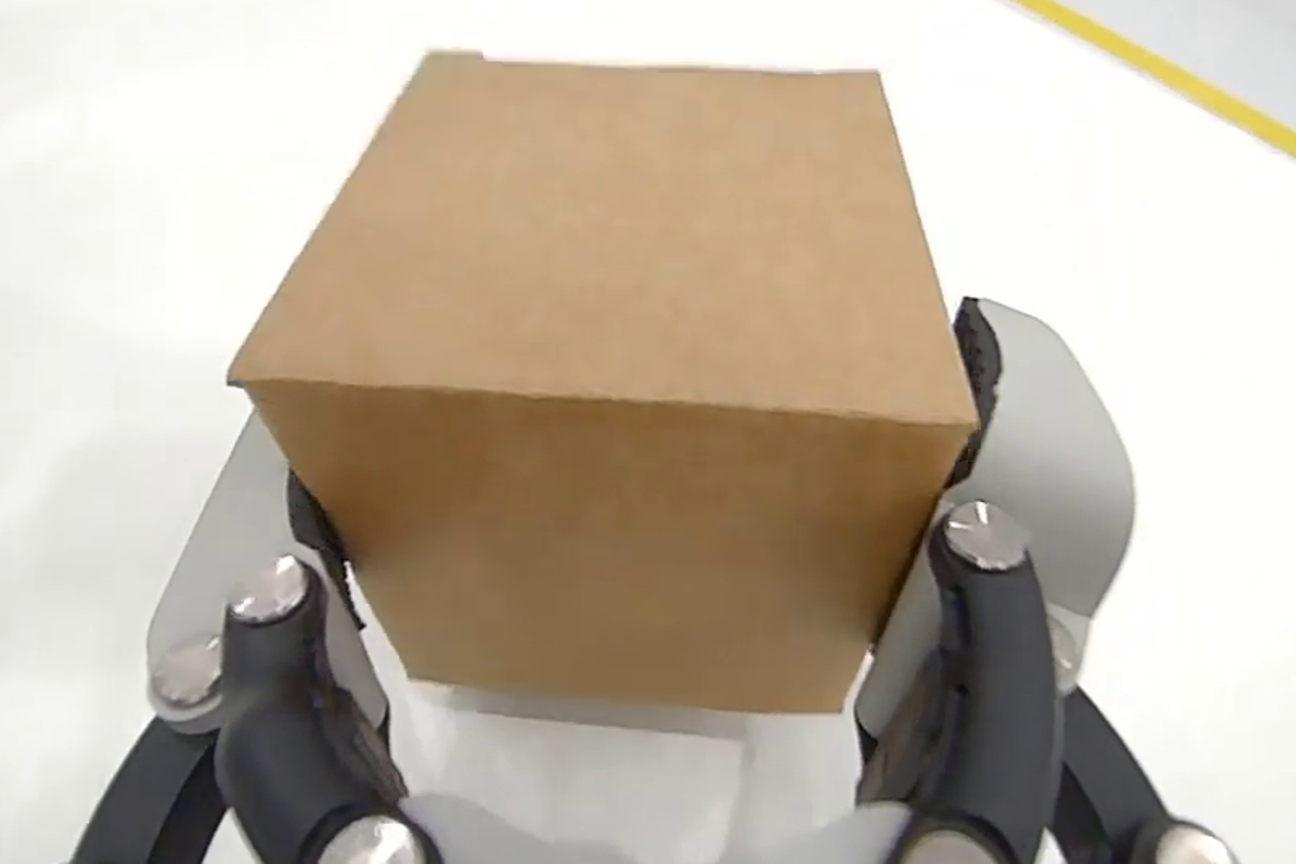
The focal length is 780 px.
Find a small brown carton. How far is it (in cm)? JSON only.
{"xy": [613, 341], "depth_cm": 8.5}
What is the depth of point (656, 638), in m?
0.119
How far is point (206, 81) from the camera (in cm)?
29.0
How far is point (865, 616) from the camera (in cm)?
10.9
